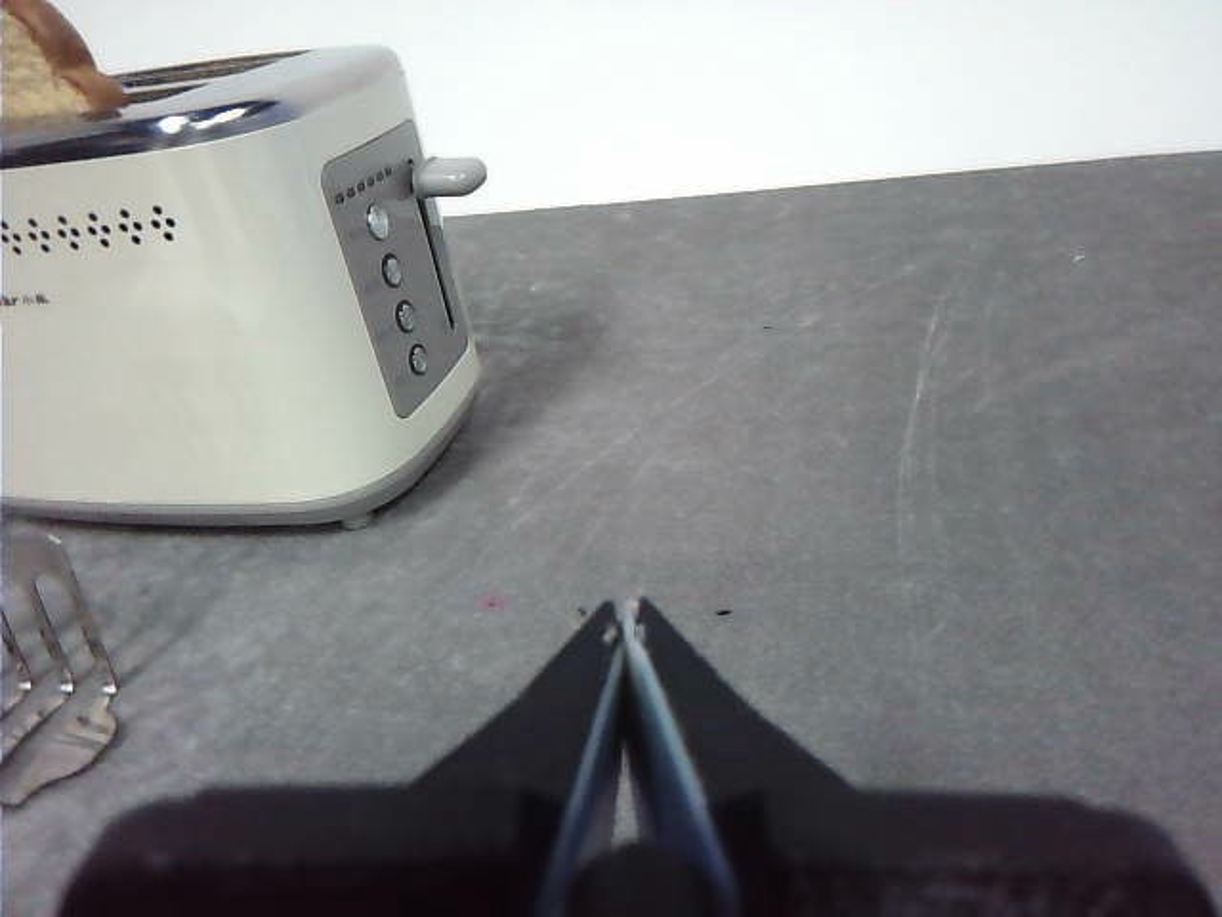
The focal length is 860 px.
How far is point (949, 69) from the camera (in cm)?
67.1
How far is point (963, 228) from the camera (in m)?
0.60
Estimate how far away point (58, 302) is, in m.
0.33
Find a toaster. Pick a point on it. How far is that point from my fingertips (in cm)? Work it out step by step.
Where the fingertips would meet: at (633, 662), depth ≈ 12.3 cm
Toaster: at (239, 348), depth ≈ 33.1 cm
Ahead = object depth - fingertip depth = 33.1 - 12.3 = 20.8 cm
Right of the fingertips ≈ -14.9 cm
Down from the fingertips ≈ -7.1 cm
Total distance = √(ahead² + right² + down²) = √(20.8² + (-14.9)² + (-7.1)²) = 26.6 cm
